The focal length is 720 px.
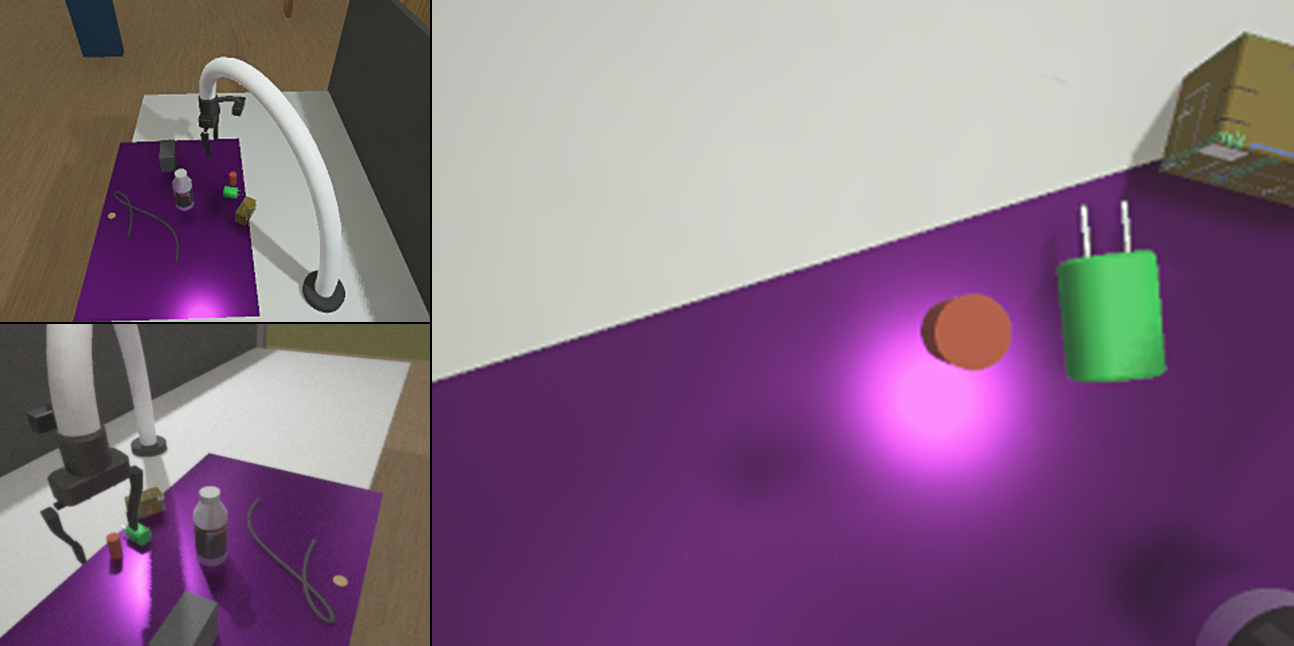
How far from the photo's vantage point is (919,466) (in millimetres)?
236

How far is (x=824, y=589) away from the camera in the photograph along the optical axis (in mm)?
235

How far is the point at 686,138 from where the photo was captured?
0.235m

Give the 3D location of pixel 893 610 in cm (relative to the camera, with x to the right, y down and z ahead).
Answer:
(1.0, 9.6, 23.6)

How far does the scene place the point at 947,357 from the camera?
0.199 m

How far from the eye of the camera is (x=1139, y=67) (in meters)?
0.239

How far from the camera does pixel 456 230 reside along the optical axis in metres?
0.233

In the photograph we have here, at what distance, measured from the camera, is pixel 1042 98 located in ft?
0.782

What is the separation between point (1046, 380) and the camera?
23.8 cm

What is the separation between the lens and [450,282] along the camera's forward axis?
23.3cm
